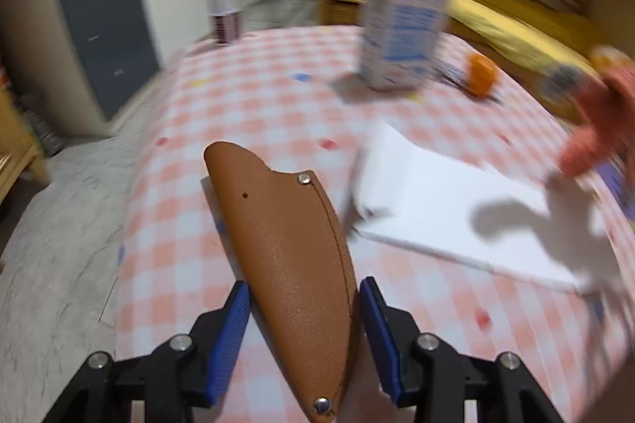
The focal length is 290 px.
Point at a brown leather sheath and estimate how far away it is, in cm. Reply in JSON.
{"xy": [287, 273], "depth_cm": 11.8}
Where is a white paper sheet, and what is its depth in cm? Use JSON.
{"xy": [459, 212], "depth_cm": 15.5}
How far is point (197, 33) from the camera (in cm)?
117.0
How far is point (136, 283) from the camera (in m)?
0.14
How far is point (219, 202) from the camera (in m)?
0.14
